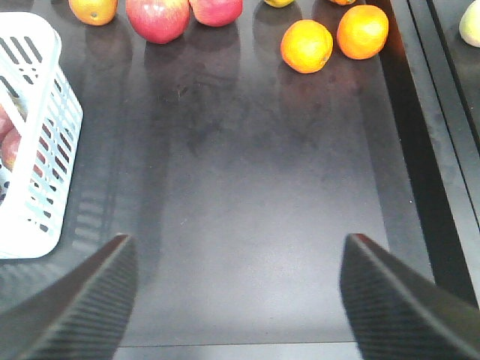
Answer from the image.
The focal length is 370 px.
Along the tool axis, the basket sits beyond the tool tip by 10 inches.
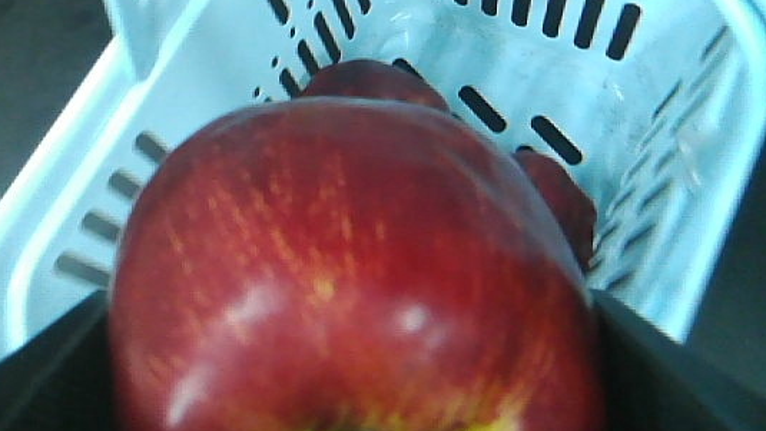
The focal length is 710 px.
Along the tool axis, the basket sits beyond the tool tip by 9 inches.
